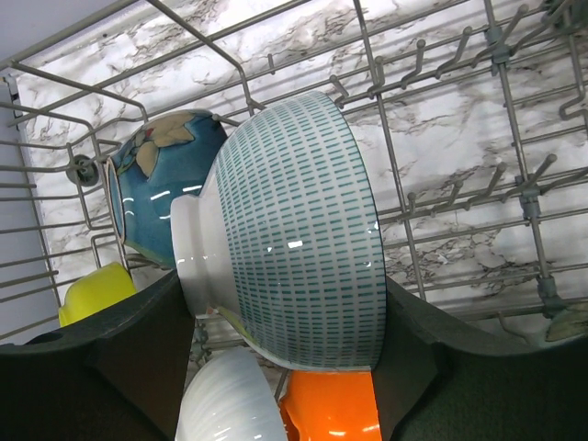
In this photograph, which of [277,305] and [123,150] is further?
[123,150]

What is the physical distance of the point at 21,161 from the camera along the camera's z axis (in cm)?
45.8

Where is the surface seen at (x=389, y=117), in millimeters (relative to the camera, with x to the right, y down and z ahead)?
(83, -97, 324)

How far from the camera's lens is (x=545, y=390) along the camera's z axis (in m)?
0.04

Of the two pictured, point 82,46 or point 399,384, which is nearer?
point 399,384

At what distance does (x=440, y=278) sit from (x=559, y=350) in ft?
0.99

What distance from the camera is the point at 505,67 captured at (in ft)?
0.86

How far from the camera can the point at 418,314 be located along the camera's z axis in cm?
9.0

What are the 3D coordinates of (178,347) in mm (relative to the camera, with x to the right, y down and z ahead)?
(-38, 40, 116)

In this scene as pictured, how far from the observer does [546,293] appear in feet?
0.87

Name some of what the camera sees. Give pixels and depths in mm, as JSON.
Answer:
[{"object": "dark blue bowl", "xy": [161, 193], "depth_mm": 221}]

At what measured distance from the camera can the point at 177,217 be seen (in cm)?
12.0

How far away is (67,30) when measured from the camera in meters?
0.23

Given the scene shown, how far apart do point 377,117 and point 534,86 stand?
126 millimetres

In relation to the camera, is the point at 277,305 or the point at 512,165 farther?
the point at 512,165

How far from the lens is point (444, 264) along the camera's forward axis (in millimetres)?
319

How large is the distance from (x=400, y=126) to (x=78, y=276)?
1.363 ft

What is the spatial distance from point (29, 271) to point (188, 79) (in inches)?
13.05
